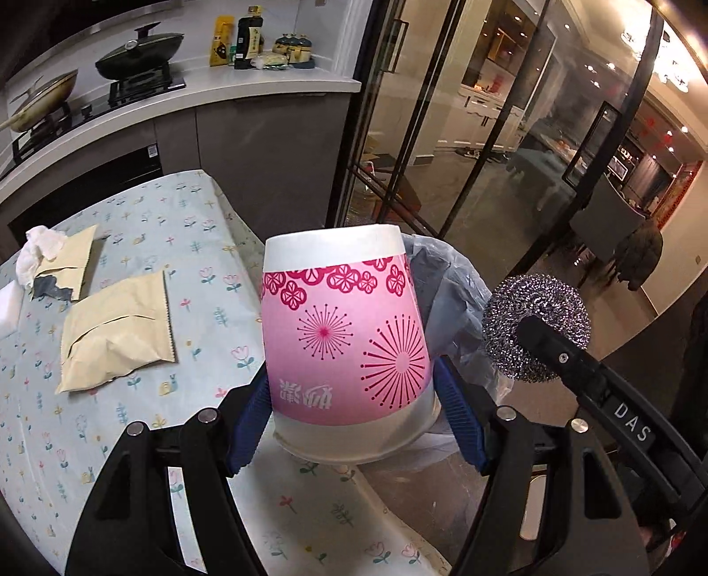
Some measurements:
Input: What depth does the camera see the surface at (240, 133) at?
Output: 654 millimeters.
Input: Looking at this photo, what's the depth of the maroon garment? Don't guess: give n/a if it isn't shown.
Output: n/a
Input: What's the distance from my viewpoint to the cup? Don't guess: give n/a if it isn't shown.
Output: 83 millimeters.
